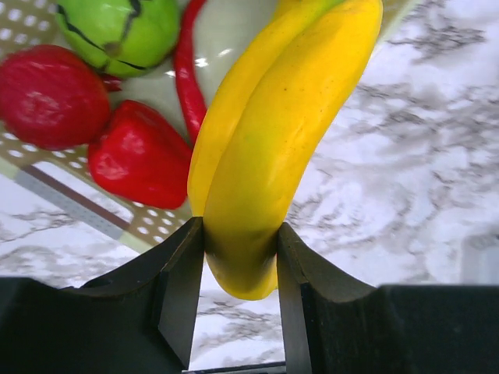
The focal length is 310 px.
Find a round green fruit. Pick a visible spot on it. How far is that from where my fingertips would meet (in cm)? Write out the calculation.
Where the fingertips would meet: at (238, 229), depth ≈ 14.9 cm
Round green fruit: at (122, 37), depth ≈ 18.9 cm
Ahead = object depth - fingertip depth = 18.9 - 14.9 = 4.0 cm
Right of the fingertips ≈ -7.5 cm
Down from the fingertips ≈ -11.5 cm
Distance = √(ahead² + right² + down²) = √(4.0² + (-7.5)² + (-11.5)²) = 14.3 cm
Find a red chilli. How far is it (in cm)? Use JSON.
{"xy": [189, 93], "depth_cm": 25.0}
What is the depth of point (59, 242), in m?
0.312
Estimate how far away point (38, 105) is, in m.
0.200
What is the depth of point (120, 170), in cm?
22.2
